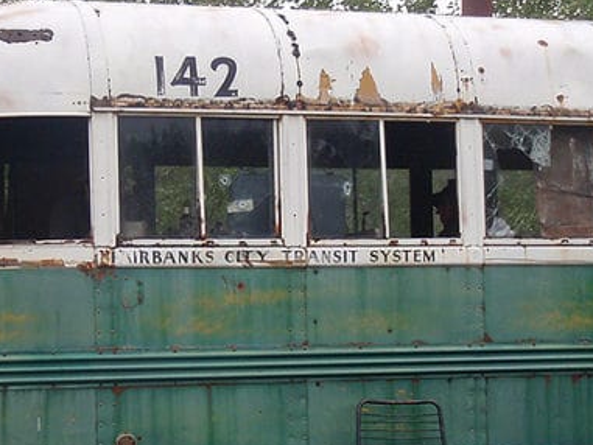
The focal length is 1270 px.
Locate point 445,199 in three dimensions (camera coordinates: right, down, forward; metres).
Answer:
(0.83, -0.12, 7.07)

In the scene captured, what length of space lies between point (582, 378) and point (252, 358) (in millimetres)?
1906

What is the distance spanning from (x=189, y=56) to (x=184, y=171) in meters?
0.61

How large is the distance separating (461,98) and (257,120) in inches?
46.0

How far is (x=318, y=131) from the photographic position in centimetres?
676

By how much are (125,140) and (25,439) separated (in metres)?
1.59

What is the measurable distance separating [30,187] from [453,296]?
234cm

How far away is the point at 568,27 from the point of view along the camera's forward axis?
754cm

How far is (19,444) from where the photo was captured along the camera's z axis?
626cm

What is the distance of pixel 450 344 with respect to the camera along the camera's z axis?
689 centimetres

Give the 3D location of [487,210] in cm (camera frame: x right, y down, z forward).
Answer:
(106, -6, 702)

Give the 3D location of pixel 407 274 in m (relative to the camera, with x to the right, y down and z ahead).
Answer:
(0.59, 0.28, 6.82)

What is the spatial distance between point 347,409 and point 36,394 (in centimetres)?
164

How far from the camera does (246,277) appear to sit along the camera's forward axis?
6580 mm

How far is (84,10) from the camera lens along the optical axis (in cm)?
672

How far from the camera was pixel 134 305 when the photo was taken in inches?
253

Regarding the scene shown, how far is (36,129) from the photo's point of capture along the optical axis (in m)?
6.48

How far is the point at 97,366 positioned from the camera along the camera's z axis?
6.37 meters
